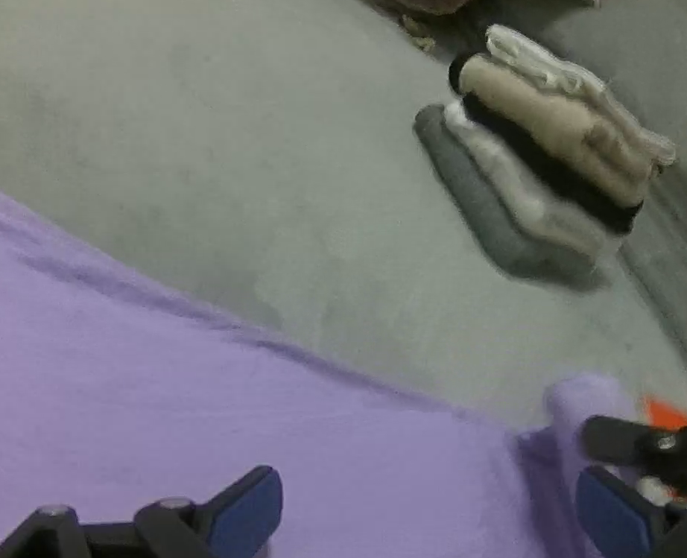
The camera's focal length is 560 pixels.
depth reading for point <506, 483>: 0.242 meters
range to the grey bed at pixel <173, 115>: 0.296 meters
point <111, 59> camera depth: 0.297 meters
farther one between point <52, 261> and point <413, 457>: point <413, 457>
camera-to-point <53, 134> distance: 0.227 meters
